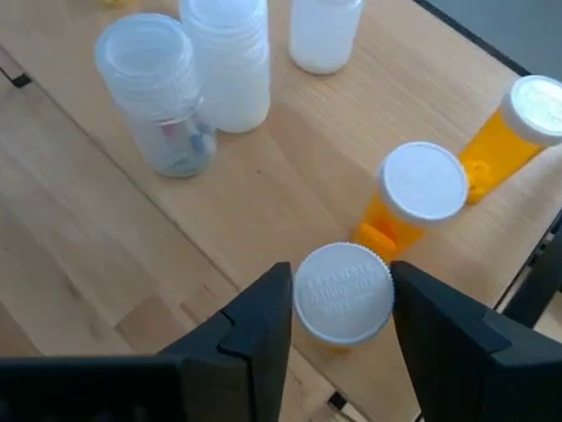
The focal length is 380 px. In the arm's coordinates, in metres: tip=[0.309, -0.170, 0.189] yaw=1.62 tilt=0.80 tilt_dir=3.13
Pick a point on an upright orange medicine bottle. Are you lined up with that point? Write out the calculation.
Upright orange medicine bottle: pixel (341, 297)
Where the gripper would land if lowered vertically: (347, 275)
Offset right in the picture ~ -0.003 m
Offset up in the picture ~ -0.009 m
Picture right, in the arm's axes = (cos(yaw), sin(yaw)) = (cos(1.62), sin(1.62)) = (-0.049, 0.999)
Picture up, in the arm's axes = (-sin(yaw), cos(yaw)) = (-0.999, -0.049)
Move = offset right * picture right + offset up * picture up = -0.003 * (-0.049, 0.999) + (-0.009) * (-0.999, -0.049) = (0.009, -0.003) m
New position = tip + move = (0.309, -0.170) + (0.009, -0.003) = (0.318, -0.173) m
Length of the move = sqrt(0.009**2 + (-0.003)**2) = 0.009 m
Lined up (within 0.02 m)? 0.009 < 0.02, so yes
